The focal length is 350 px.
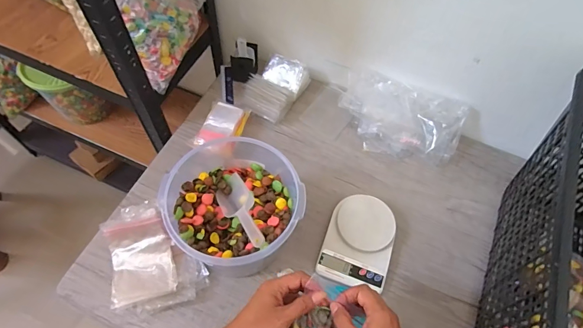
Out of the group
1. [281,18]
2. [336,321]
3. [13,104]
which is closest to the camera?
[336,321]

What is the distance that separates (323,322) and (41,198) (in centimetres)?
168.3

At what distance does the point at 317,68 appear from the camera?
89.0cm

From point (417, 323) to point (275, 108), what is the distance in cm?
51.4

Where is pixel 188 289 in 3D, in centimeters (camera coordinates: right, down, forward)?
(-18.0, 21.8, 61.6)

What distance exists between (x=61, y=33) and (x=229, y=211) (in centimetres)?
61.1

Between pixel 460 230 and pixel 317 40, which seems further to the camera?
pixel 317 40

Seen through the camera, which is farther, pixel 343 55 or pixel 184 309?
pixel 343 55

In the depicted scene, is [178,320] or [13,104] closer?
[178,320]

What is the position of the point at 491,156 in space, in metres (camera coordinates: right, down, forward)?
(0.477, -0.019, 0.845)

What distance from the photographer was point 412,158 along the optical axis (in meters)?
0.800

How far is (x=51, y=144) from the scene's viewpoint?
5.273 feet

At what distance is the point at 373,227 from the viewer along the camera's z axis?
0.669 m

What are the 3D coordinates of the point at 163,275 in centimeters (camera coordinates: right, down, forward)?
(-22.5, 19.6, 62.1)

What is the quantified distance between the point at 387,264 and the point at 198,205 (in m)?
0.364

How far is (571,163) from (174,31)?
703 mm

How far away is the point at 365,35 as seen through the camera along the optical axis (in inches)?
29.51

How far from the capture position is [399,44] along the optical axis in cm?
73.0

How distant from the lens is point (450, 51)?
69.2cm

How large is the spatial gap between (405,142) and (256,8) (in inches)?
18.01

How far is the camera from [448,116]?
768 mm

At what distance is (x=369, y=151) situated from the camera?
2.660 feet

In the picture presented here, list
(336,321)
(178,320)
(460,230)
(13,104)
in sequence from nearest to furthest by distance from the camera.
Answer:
(336,321) → (178,320) → (460,230) → (13,104)
